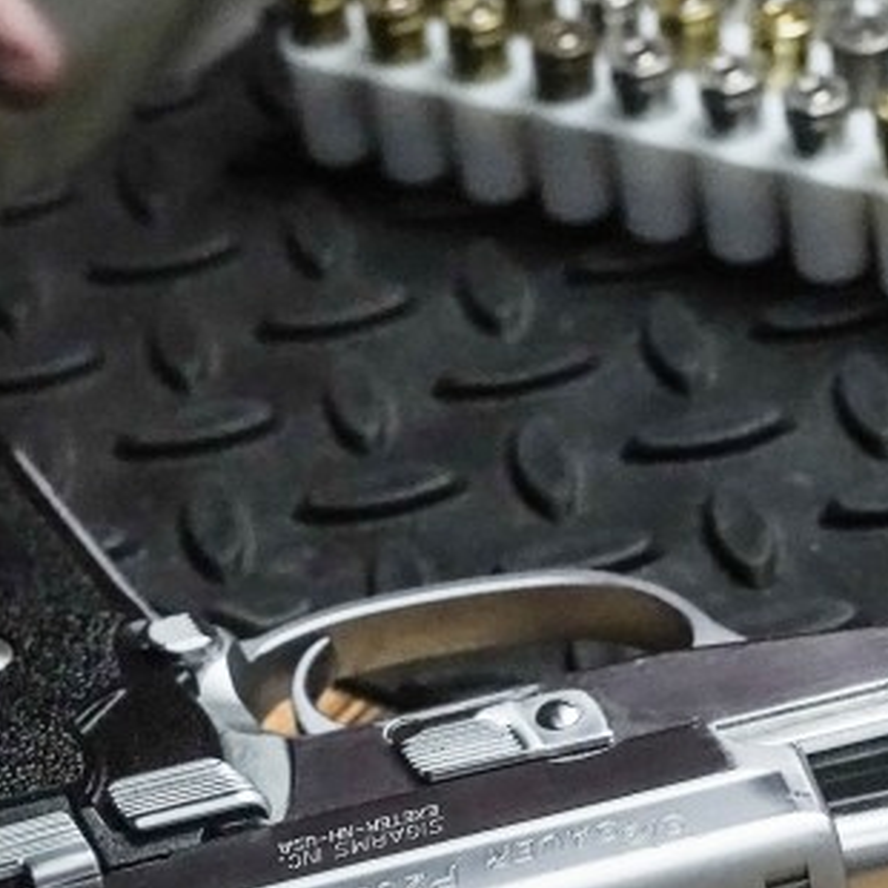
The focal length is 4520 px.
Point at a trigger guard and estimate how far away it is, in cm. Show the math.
Position in the image: (462, 634)
Endpoints: (233, 668), (737, 634)
Apparent size = √((737 − 233)² + (668 − 634)²) = 505 px
Real size ≈ 5.9 cm
Distance from the camera = focal length × real size / apparent size = 4520 × 5.9 / 505 = 52.8 cm
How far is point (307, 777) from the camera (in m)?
0.49
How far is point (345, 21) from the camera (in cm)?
63.6
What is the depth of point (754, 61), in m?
0.60
